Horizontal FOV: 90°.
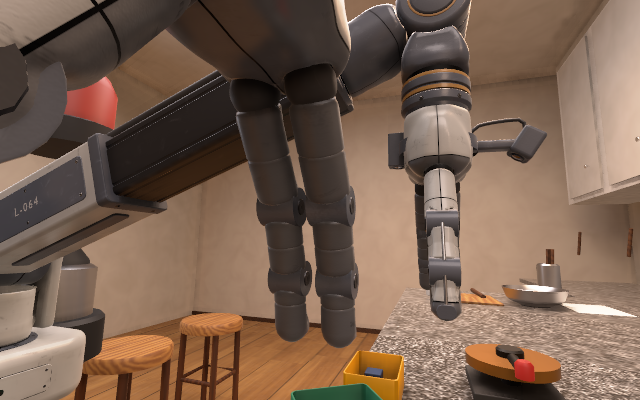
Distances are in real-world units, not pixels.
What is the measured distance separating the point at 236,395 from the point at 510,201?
3.931 metres

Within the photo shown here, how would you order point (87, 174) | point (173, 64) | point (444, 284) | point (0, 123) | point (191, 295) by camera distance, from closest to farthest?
point (0, 123) < point (444, 284) < point (87, 174) < point (173, 64) < point (191, 295)

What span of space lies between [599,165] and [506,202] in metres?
1.424

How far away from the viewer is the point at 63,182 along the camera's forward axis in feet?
1.225

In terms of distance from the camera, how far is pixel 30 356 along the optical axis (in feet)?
1.450

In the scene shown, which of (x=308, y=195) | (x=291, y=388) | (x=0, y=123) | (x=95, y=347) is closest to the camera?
(x=0, y=123)

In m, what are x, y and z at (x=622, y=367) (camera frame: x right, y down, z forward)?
(0.765, 0.424, 0.806)

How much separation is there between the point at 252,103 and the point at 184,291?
19.486 feet

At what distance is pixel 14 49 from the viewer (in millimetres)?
33

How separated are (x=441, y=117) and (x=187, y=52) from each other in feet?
14.578

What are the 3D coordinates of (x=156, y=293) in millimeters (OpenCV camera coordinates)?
(-2476, 1416, 4825)

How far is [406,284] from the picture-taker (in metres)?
4.498

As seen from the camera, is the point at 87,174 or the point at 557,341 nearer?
the point at 87,174

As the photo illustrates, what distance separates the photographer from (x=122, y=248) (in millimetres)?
4311

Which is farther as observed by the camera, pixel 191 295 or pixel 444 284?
pixel 191 295

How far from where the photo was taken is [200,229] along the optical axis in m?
5.754

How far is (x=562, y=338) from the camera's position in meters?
1.063

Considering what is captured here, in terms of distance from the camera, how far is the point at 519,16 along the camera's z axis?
126.89 inches

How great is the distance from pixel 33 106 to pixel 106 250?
4.928 metres

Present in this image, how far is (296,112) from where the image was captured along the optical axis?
4.47 inches

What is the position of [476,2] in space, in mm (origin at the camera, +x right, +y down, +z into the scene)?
(1499, -1892, 3051)

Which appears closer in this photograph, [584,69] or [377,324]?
[584,69]

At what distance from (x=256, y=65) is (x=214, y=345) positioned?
238.4 centimetres
